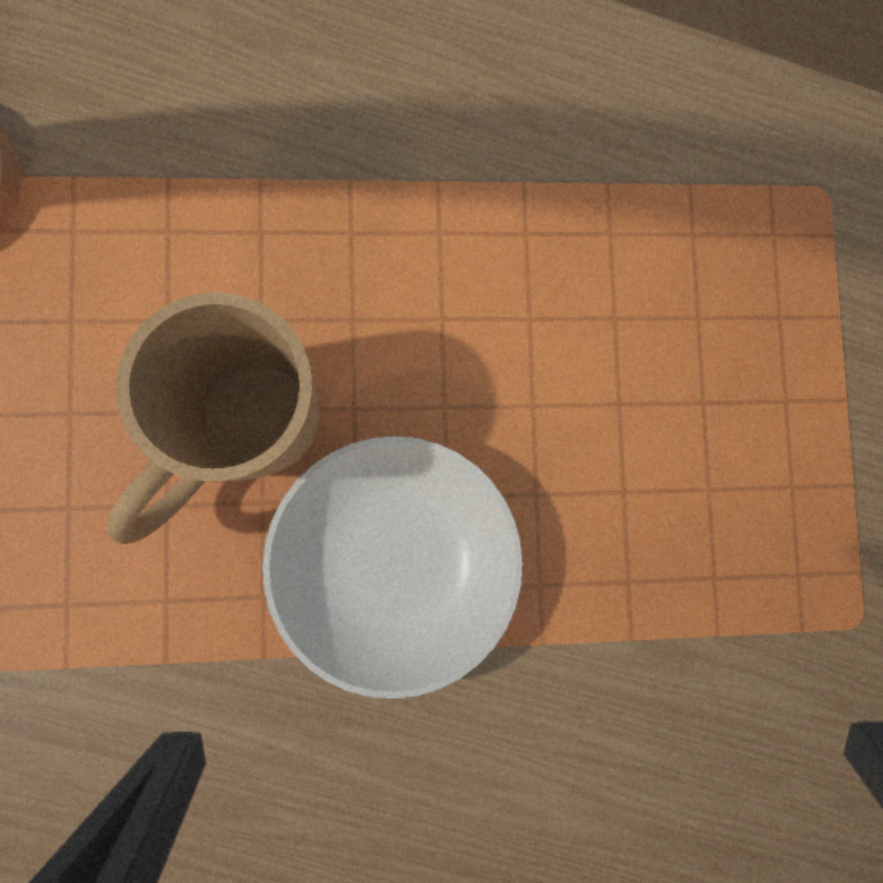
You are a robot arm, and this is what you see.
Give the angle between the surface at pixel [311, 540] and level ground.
Approx. 38°.

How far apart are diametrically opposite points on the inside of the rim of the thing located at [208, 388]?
Approx. 6.3 centimetres.

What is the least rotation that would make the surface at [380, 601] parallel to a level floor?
Approx. 0°.

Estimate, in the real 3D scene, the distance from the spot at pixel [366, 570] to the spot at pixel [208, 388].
Approx. 12.0 centimetres.

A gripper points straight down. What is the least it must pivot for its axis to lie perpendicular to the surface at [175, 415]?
Approx. 86°.

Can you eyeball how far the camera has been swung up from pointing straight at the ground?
Approx. 7°.

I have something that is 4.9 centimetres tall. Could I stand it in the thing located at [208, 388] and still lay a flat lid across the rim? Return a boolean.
True

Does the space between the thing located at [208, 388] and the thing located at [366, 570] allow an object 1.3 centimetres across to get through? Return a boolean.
False

